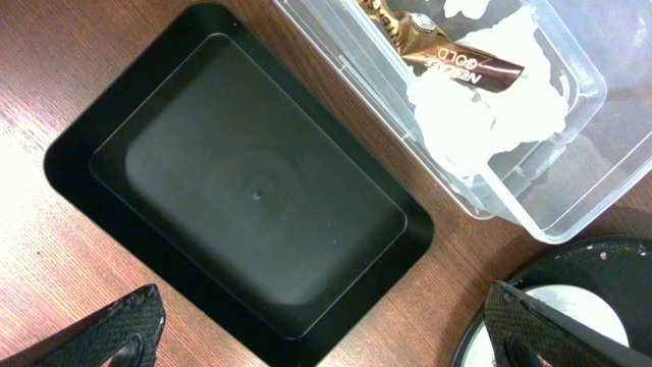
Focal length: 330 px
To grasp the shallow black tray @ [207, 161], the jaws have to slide left.
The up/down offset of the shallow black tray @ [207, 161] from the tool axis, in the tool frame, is 38 millimeters down.
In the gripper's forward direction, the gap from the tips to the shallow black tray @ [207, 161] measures 199 millimeters.
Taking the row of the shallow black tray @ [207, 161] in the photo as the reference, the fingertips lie below it.
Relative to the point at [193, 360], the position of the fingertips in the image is higher.
